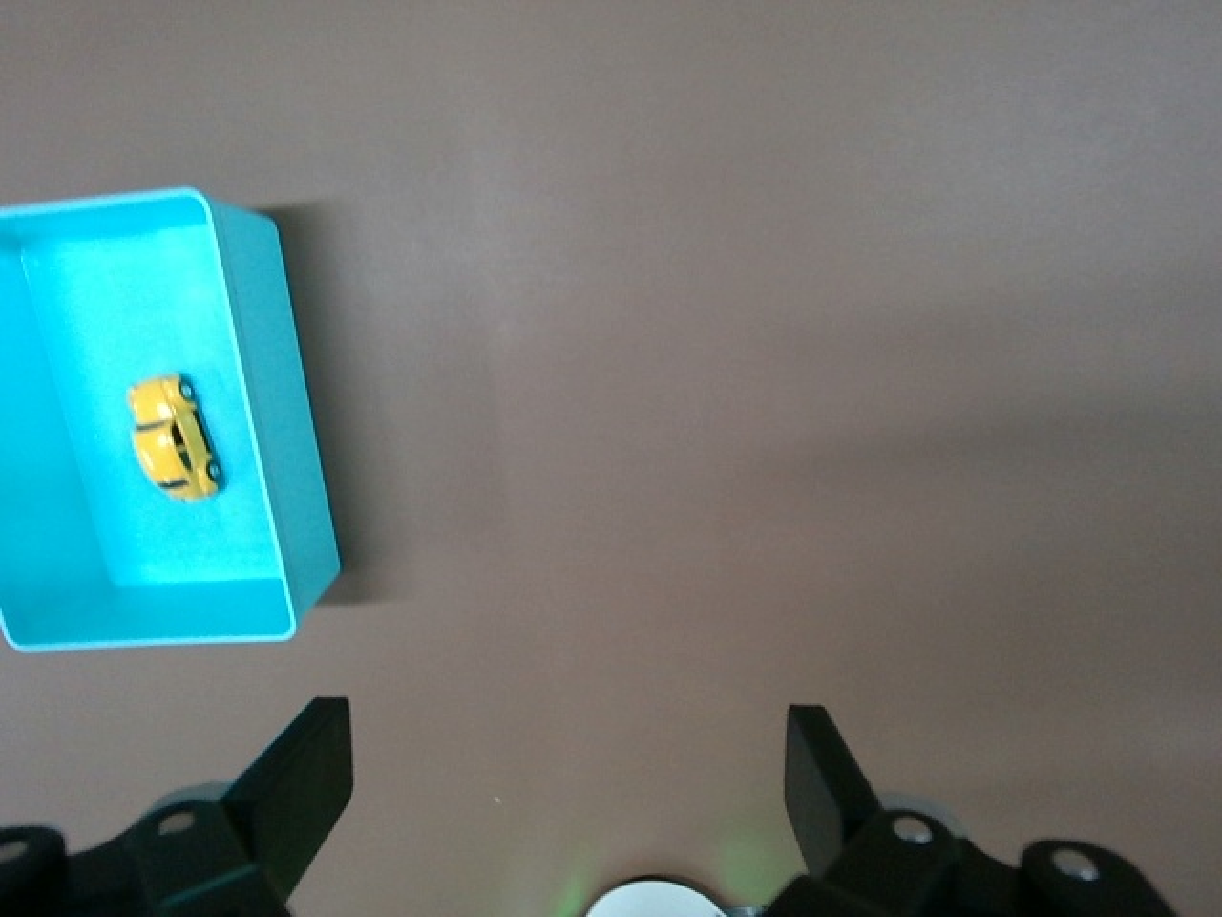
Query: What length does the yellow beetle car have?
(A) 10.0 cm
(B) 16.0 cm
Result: A
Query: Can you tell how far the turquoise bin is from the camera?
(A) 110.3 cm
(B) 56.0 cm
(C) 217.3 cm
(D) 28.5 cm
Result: B
